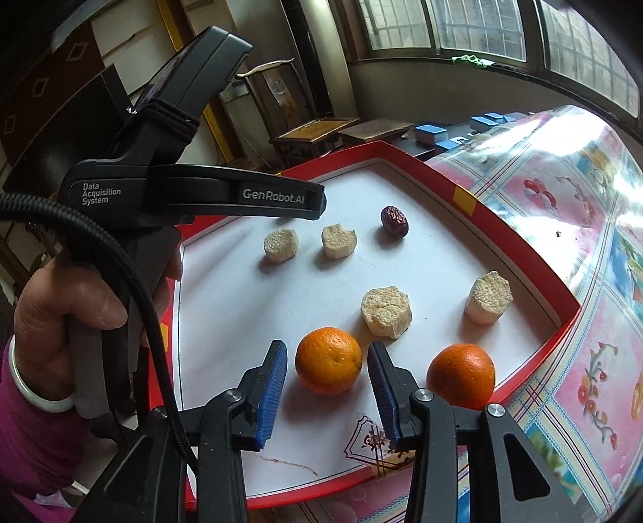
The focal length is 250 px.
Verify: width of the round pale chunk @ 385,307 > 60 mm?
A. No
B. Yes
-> A. No
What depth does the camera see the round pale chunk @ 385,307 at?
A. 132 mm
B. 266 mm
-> A. 132 mm
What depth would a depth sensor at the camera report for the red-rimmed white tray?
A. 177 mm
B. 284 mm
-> A. 177 mm
